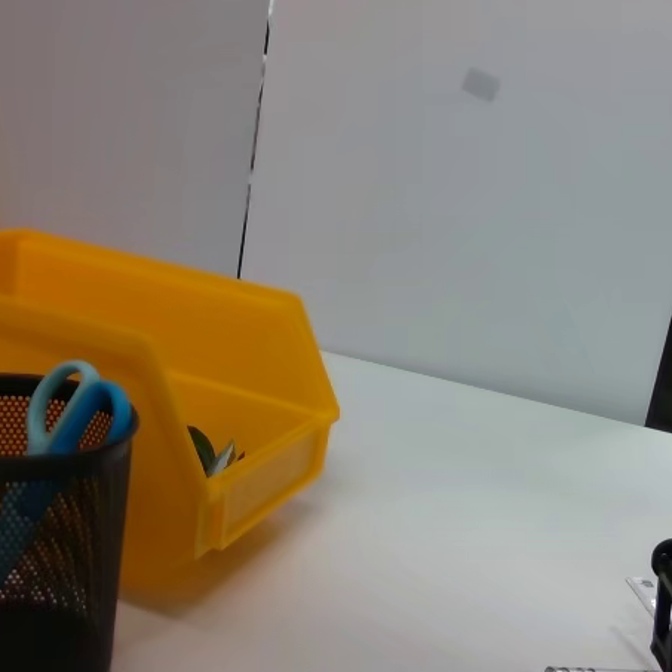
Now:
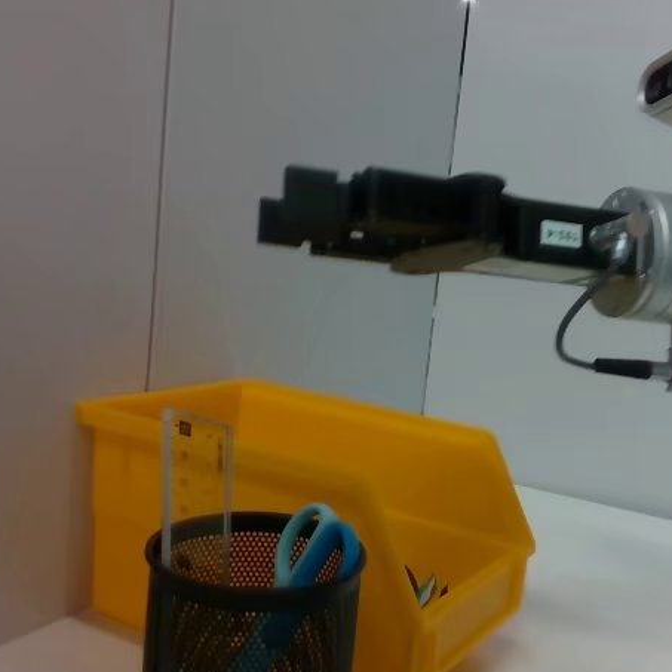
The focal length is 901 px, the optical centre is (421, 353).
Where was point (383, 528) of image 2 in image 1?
[167, 392]
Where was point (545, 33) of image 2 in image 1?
out of view
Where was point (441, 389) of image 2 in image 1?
[253, 252]
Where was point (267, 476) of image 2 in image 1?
[35, 336]
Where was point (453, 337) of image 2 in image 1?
[266, 197]
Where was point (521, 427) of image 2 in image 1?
[336, 295]
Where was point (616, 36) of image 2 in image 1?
out of view
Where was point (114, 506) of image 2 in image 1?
out of view
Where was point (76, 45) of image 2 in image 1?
out of view
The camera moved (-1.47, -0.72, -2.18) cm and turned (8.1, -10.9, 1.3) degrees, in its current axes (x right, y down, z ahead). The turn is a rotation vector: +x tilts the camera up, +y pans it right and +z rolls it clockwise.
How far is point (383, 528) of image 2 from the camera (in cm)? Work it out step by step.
In image 1: (167, 392)
Lens distortion: small
Corrected for the turn = (167, 392) rotated by (-8.1, 10.9, -1.3) degrees = (345, 522)
Shift in x = 345 − 383 = -38 px
Pixels from centre = 345 − 421 = -76 px
Depth = (focal length × move right − pixels from centre × move ahead) ÷ shift = (901 × (-1.47) − (-76) × (-2.18)) ÷ (-38) = (-1324.47 − 165.68) ÷ (-38) = -1490.15 ÷ (-38) = 39.2 cm
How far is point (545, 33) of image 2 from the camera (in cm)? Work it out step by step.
In image 1: out of view, so can't triangulate
Depth by eye ≈ 82.1 cm
